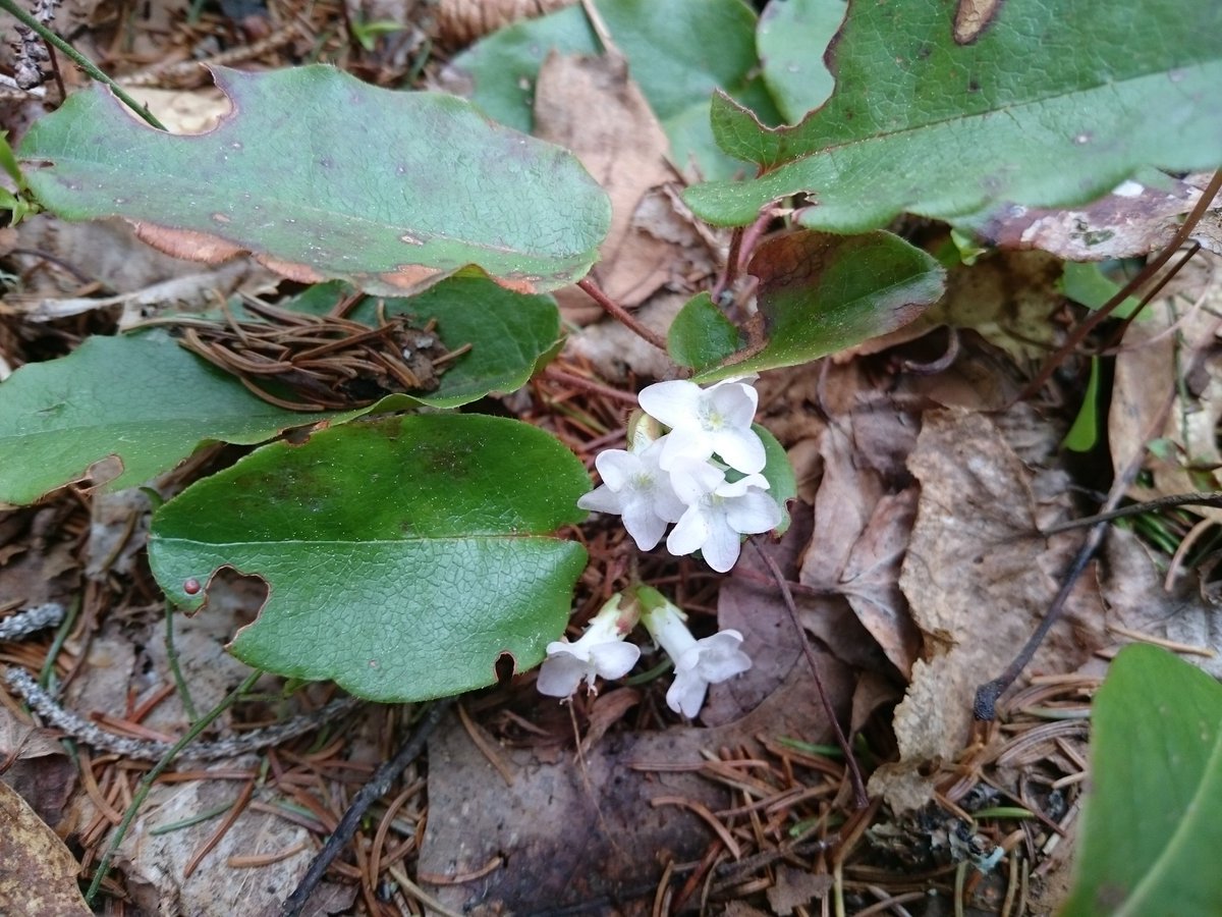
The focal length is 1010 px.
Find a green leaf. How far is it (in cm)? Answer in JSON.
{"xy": [329, 182], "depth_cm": 10.3}
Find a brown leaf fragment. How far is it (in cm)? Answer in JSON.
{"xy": [977, 587], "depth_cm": 11.1}
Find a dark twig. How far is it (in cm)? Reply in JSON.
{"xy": [819, 681], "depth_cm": 10.4}
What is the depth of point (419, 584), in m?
0.10
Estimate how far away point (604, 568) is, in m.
0.12
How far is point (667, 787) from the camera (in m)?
0.11
